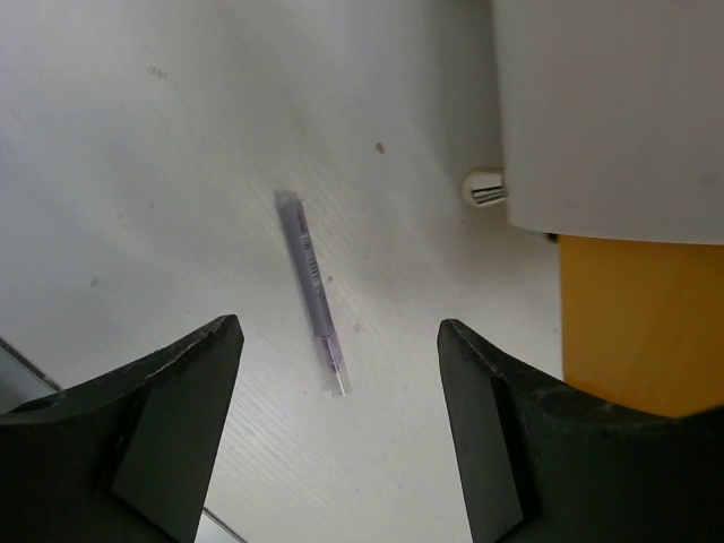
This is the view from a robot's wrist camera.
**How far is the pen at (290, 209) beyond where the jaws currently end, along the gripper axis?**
around 9.5 centimeters

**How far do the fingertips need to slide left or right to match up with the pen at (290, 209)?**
left: 2.9 centimeters

